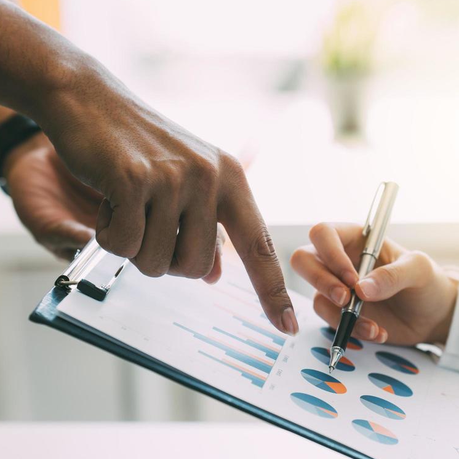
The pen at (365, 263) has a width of 1.1cm.
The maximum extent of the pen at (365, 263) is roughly 13.4cm.
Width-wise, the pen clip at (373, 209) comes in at 0.4cm.
